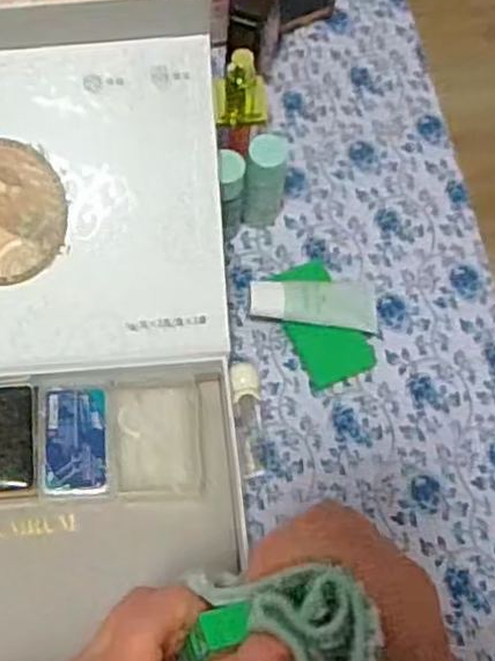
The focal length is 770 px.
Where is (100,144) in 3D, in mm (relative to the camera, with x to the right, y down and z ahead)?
(-95, -116, 495)

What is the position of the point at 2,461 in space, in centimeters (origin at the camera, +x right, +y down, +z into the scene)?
(-16.0, 8.6, 48.5)

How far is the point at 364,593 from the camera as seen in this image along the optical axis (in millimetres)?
244

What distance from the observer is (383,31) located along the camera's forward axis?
0.691m

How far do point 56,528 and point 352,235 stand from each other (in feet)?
1.009

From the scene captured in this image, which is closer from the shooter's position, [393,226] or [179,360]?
[179,360]

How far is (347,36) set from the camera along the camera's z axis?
0.687m

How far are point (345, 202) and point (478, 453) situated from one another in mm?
213

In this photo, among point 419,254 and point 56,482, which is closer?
point 56,482

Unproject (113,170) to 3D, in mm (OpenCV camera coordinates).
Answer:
(-86, -100, 497)

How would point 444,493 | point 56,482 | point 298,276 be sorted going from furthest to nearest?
1. point 298,276
2. point 444,493
3. point 56,482

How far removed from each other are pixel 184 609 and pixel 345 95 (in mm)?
498

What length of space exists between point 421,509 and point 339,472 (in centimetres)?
5.9

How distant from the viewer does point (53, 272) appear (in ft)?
1.622

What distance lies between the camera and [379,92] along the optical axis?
2.181 feet

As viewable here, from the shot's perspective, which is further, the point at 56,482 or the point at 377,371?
the point at 377,371

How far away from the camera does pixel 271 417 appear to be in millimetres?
537

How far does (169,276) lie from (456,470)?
0.235 meters

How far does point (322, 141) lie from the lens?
63.8 centimetres

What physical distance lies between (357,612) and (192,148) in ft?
1.113

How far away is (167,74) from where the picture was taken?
49.8 centimetres

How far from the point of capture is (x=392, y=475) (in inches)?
20.93

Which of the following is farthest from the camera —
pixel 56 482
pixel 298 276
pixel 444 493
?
pixel 298 276
